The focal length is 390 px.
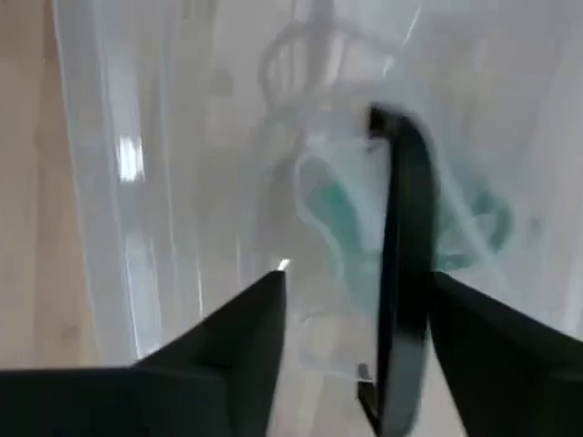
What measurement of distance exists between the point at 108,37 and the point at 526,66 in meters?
0.286

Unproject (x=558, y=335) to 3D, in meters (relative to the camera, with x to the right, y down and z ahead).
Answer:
(0.047, 0.021, 0.066)

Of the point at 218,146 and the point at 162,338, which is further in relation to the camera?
the point at 162,338

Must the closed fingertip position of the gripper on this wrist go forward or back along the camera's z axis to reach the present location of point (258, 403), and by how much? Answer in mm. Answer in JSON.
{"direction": "back", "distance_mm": 28}

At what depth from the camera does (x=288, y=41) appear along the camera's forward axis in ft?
0.868

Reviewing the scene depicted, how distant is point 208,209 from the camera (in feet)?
1.005

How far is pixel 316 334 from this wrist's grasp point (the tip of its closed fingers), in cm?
21.7

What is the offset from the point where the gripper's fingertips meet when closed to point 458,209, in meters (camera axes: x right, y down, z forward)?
(0.098, -0.025, 0.157)

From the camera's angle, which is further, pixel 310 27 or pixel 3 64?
pixel 3 64

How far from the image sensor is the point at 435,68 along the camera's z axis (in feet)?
0.814

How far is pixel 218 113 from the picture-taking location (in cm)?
28.7

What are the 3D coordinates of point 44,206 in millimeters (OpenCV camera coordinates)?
(-203, -9, 338)

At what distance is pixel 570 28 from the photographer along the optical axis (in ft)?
0.742

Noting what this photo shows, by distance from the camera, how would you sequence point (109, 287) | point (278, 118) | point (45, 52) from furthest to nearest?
point (109, 287)
point (45, 52)
point (278, 118)

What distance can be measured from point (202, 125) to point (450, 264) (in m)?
0.206

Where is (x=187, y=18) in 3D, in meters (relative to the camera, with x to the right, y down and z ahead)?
(-0.071, -0.138, 0.276)

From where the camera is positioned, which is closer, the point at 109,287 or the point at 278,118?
the point at 278,118

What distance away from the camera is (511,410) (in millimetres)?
63

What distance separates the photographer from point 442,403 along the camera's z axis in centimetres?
30.2

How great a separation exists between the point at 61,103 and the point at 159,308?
0.178 metres

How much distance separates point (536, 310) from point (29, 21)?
0.426 m

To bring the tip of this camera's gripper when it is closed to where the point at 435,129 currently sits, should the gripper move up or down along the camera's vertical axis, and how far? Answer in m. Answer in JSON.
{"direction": "up", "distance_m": 0.079}

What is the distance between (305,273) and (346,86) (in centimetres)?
13.9

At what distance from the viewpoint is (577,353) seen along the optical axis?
0.193ft

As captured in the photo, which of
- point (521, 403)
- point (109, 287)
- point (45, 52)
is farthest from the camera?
point (109, 287)

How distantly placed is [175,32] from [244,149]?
94 millimetres

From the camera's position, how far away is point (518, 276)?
0.877 feet
